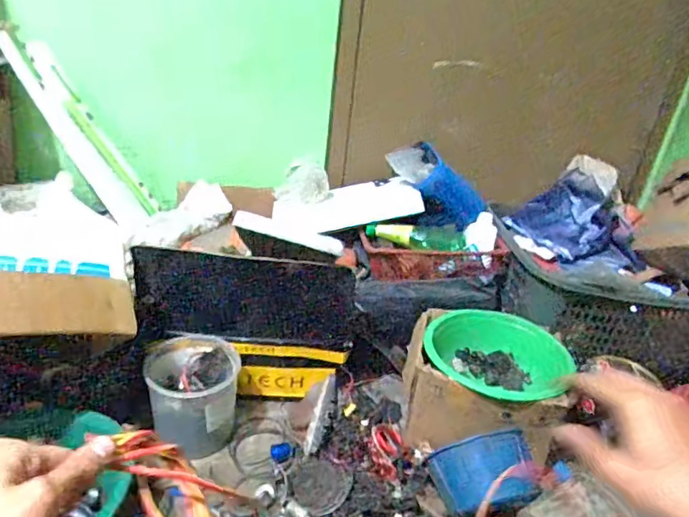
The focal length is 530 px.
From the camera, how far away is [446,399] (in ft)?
3.168

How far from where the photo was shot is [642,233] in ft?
4.027

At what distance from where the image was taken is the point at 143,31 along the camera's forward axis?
1180 millimetres

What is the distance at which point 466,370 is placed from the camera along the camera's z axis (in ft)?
3.612

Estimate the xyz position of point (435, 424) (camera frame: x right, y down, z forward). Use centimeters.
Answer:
(17.1, 31.4, 99.2)

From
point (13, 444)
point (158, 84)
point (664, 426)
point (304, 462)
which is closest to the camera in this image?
point (13, 444)

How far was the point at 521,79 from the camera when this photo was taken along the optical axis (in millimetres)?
1287

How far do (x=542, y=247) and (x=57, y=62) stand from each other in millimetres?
1150

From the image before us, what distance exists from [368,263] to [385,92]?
43.6 cm

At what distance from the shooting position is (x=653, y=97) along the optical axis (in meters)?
1.385

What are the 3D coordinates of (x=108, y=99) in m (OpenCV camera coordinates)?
(-0.550, -0.369, 1.221)

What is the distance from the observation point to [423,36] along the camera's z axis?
1.266 metres

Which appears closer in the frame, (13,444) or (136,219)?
(13,444)

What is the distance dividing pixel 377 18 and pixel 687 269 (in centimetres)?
86.8

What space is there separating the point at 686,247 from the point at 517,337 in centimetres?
39.5

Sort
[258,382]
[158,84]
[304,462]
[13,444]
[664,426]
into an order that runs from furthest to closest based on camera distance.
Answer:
1. [158,84]
2. [258,382]
3. [304,462]
4. [664,426]
5. [13,444]

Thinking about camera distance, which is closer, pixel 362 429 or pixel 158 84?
pixel 362 429

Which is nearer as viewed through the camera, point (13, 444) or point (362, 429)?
point (13, 444)

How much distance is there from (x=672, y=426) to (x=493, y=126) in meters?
1.091

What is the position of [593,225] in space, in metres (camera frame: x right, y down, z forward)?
(0.616, -0.081, 1.301)

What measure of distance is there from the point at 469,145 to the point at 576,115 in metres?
0.288

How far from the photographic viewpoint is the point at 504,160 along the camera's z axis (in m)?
1.330

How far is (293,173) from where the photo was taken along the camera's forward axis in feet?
4.041
